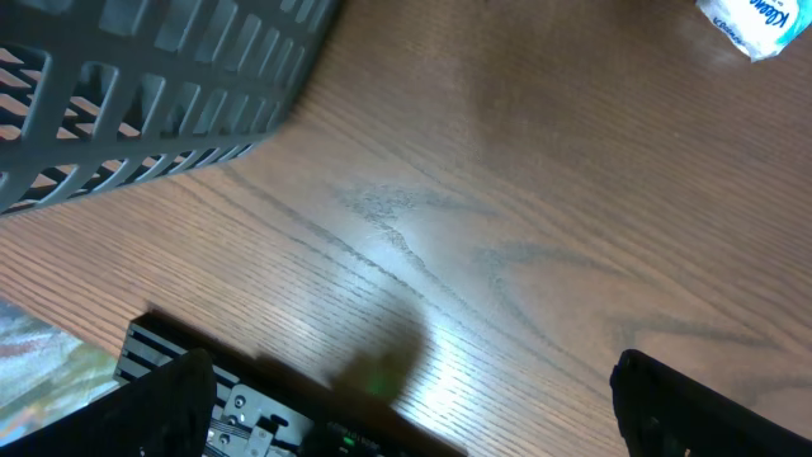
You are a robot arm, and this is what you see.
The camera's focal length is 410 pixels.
the packet left/right of gripper: right
wrist-cam vertical offset from the gripper's centerline to the packet: up by 75mm
approach-axis distance from the gripper tips to the packet: 189mm
